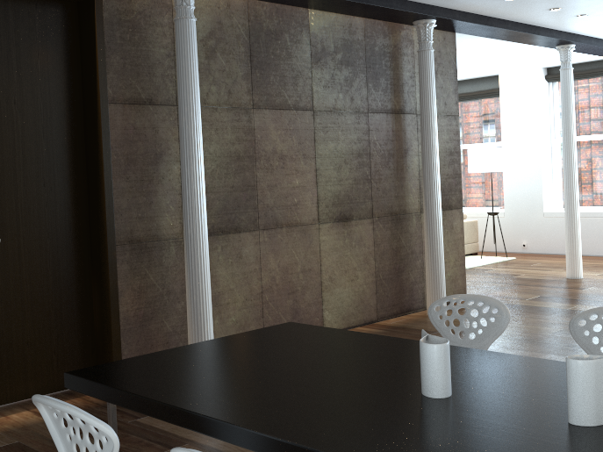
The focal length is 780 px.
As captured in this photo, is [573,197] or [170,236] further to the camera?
[573,197]

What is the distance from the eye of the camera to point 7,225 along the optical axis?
16.8 feet

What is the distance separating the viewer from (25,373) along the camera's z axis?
5.24 metres

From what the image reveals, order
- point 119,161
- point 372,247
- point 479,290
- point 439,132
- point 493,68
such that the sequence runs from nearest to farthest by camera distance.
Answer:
point 119,161 < point 372,247 < point 439,132 < point 479,290 < point 493,68

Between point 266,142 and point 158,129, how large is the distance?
109 cm

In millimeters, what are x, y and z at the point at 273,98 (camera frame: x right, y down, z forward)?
(-237, -1073, 6517)

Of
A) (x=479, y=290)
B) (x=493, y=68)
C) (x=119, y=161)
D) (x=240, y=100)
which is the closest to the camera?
(x=119, y=161)

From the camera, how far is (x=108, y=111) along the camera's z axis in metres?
5.38

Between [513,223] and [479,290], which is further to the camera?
[513,223]

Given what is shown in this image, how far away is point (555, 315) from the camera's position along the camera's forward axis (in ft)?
24.7

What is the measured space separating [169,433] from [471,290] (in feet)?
18.1

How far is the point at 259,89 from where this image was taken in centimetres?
640

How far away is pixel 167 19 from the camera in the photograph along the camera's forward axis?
573 cm

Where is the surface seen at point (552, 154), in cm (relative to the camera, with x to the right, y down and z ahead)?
(407, -116, 1280)

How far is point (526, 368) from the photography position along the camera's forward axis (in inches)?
107

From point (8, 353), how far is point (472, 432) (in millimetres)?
3896

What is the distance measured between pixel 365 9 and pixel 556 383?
5035 millimetres

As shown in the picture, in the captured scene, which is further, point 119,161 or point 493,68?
point 493,68

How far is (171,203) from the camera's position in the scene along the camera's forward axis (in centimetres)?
579

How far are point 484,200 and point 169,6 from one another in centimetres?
912

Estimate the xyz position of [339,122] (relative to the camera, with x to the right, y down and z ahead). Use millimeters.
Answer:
(344, -948, 7109)

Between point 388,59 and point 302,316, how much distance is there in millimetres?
2688

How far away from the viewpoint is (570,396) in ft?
6.96
